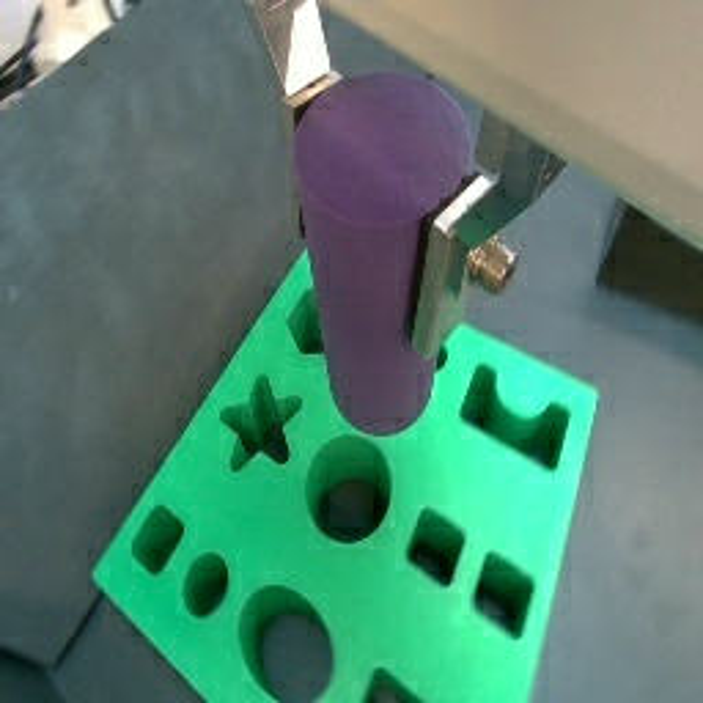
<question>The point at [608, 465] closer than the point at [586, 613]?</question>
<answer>No.</answer>
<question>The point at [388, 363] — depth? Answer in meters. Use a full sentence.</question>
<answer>The range from the camera to the point at [388, 363] is 0.150 m.</answer>
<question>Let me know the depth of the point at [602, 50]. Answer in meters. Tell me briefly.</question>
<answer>The point at [602, 50] sits 0.055 m from the camera.</answer>
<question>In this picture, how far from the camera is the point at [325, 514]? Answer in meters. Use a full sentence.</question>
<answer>From the look of it, the point at [325, 514] is 0.299 m from the camera.</answer>
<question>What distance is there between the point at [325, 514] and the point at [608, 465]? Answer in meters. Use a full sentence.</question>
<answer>The estimated distance from the point at [608, 465] to the point at [325, 514] is 0.207 m.</answer>
